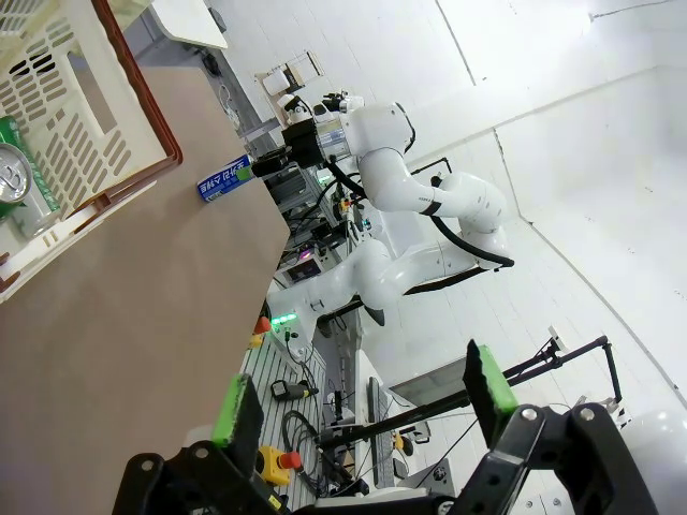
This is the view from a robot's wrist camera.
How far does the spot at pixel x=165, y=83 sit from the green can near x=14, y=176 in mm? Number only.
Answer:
680
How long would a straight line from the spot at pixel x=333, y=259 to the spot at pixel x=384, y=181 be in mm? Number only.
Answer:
2536
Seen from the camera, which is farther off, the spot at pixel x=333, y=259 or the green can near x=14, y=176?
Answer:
spot at pixel x=333, y=259
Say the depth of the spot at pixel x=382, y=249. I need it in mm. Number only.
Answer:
1110
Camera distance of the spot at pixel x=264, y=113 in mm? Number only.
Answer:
4353
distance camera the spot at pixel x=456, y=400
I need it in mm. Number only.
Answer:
825
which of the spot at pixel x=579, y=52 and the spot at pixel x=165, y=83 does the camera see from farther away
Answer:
spot at pixel x=579, y=52
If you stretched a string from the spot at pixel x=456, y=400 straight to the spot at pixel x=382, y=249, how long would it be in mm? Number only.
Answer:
476
